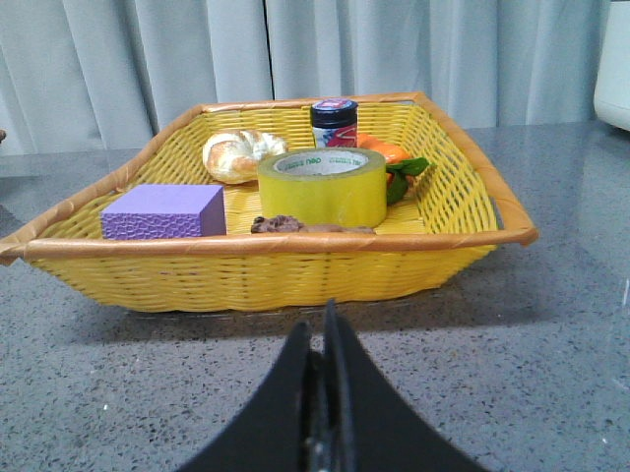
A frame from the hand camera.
Report the depth value at the yellow basket at column 295, row 265. Answer in cm. Return JSON.
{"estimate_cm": 26.3}

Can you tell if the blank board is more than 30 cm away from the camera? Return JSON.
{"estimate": null}

